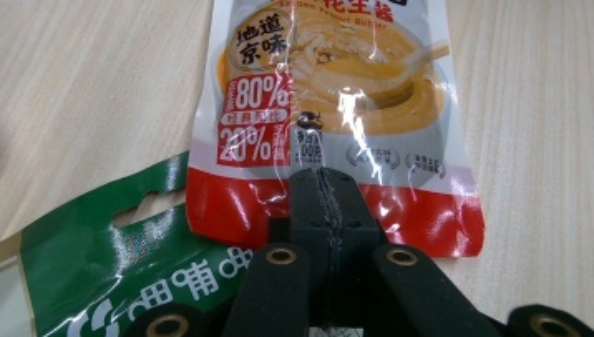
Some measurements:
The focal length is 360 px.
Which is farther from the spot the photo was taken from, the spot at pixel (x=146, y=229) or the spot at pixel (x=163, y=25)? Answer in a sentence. Measured from the camera, the farther of the spot at pixel (x=146, y=229) and the spot at pixel (x=163, y=25) is the spot at pixel (x=163, y=25).
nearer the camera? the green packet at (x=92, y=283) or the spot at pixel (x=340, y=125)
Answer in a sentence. Comparing the green packet at (x=92, y=283) with the spot at pixel (x=340, y=125), the nearer to the camera is the green packet at (x=92, y=283).
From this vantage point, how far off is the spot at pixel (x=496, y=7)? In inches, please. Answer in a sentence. The spot at pixel (x=496, y=7) lies at roughly 6.3 inches from the camera.
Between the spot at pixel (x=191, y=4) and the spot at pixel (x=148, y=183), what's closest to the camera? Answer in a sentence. The spot at pixel (x=191, y=4) and the spot at pixel (x=148, y=183) differ in depth, and the closer of them is the spot at pixel (x=148, y=183).
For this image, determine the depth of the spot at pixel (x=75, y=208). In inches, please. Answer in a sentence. The spot at pixel (x=75, y=208) appears at a camera distance of 4.0 inches.
